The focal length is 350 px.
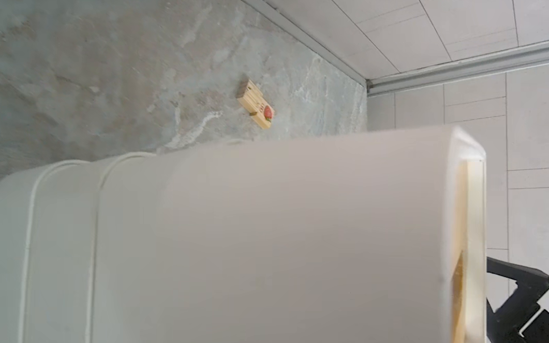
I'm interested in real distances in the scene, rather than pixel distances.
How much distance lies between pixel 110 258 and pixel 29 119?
23.6 centimetres

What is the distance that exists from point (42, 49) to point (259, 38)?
0.908 feet

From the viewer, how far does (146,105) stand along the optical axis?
399 mm

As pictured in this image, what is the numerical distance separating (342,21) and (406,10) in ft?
0.351

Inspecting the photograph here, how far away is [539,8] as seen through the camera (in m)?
0.510

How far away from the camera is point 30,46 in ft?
1.084

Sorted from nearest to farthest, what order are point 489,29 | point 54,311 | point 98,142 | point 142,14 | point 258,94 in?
point 54,311 → point 98,142 → point 142,14 → point 258,94 → point 489,29

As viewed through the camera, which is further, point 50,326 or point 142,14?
point 142,14

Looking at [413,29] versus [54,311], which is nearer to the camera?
[54,311]

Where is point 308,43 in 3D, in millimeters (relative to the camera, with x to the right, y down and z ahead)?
(66, -213, 640)

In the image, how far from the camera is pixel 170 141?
415mm

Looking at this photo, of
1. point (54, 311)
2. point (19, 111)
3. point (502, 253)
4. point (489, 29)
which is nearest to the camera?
point (54, 311)

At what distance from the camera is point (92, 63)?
0.364 meters

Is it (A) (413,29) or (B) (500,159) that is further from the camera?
(B) (500,159)

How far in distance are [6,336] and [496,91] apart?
822mm

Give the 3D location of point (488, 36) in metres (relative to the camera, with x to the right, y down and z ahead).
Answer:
(0.397, -0.235, 0.600)

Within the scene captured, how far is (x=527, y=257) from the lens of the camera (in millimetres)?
629

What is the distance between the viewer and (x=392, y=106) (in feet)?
2.737

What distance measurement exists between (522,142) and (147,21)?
0.696m

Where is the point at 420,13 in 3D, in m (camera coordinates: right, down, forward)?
(0.243, -0.243, 0.557)

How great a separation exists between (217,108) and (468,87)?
0.573 meters

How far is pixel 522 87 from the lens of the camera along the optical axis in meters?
0.658

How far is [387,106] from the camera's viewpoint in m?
0.843
